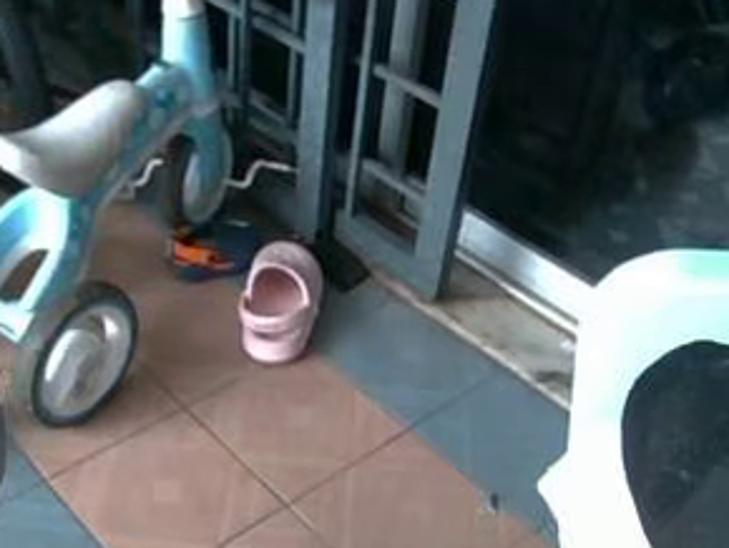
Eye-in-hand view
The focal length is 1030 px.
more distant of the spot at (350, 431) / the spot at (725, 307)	The spot at (350, 431)
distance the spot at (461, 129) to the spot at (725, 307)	81.4 cm
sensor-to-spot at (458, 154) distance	119.4 cm
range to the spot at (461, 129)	117.8 cm
